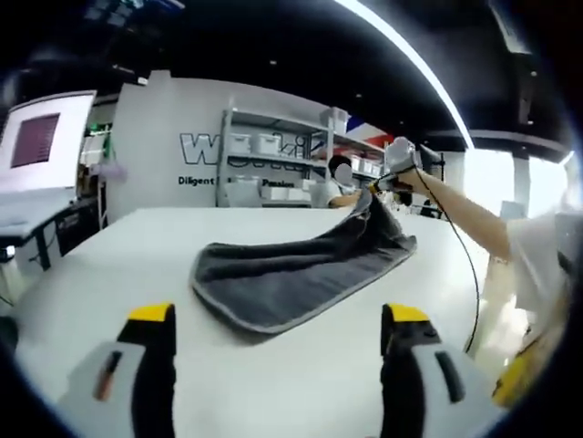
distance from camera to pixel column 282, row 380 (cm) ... 12.6
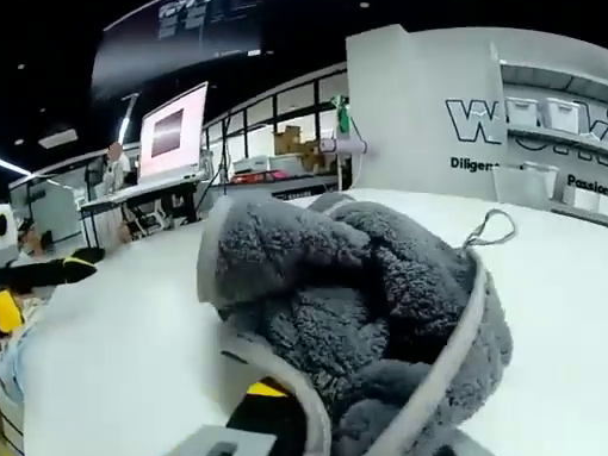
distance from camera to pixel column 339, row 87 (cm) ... 331.8
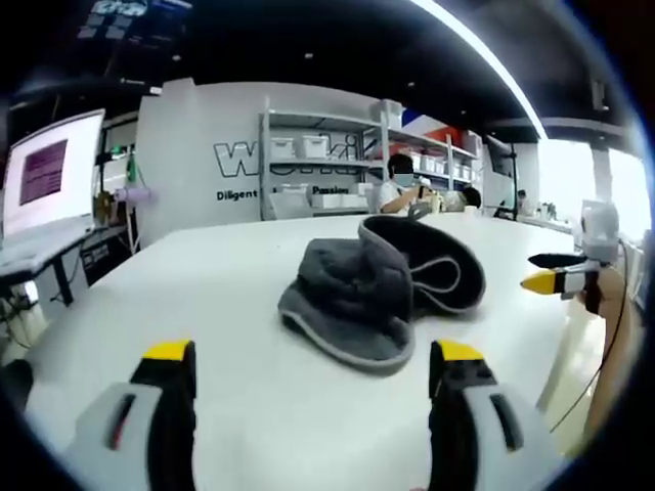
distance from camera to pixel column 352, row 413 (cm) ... 12.1
